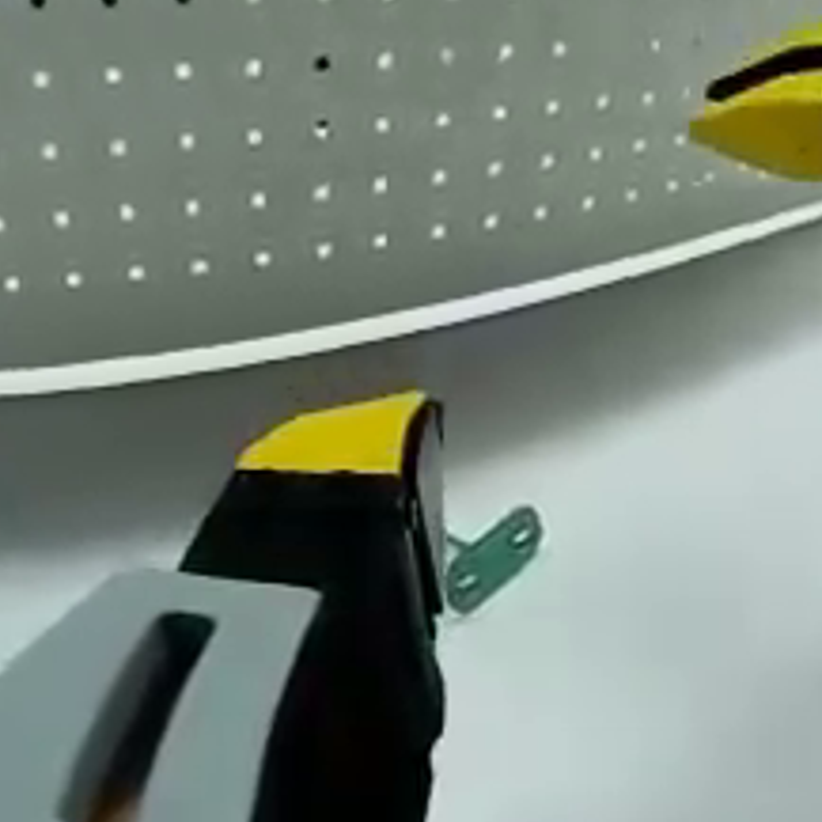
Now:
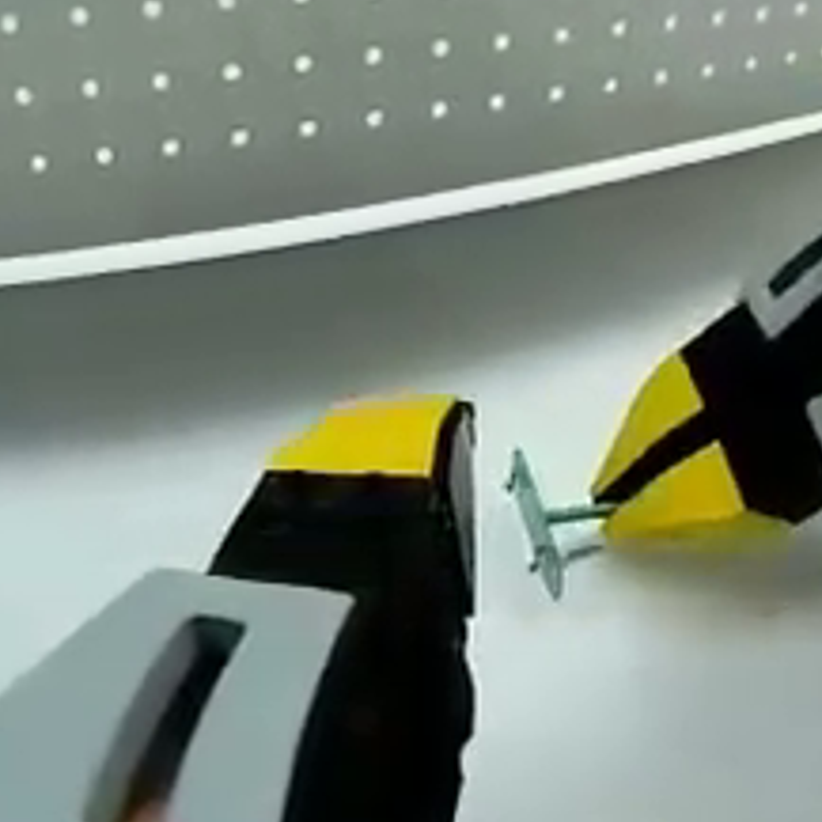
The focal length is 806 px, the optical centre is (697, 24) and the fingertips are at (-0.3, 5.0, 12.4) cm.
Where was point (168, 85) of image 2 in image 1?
[67, 221]
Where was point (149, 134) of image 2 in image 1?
[57, 264]
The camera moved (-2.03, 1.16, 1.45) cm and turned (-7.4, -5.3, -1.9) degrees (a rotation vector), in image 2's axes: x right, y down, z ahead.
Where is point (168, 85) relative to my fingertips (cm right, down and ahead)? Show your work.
Same point in image 1: (67, 221)
Lens distortion: too large to triangulate
Depth ≈ 22.4 cm
Right of the camera ≈ -17.4 cm
Down from the camera ≈ 2.0 cm
Offset = (right, down, depth) - fingertips = (-17.4, 2.0, 22.4) - (-0.3, 5.0, 12.4) = (-17.1, -3.0, 10.0) cm
Is that point where the fingertips would close? no
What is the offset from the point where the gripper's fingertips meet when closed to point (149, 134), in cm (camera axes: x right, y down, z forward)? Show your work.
Same point in image 1: (57, 264)
Lens distortion: too large to triangulate
Depth ≈ 22.4 cm
Right of the camera ≈ -18.4 cm
Down from the camera ≈ 3.7 cm
Offset = (right, down, depth) - fingertips = (-18.4, 3.7, 22.4) - (-0.3, 5.0, 12.4) = (-18.1, -1.3, 10.0) cm
Is that point where the fingertips would close? no
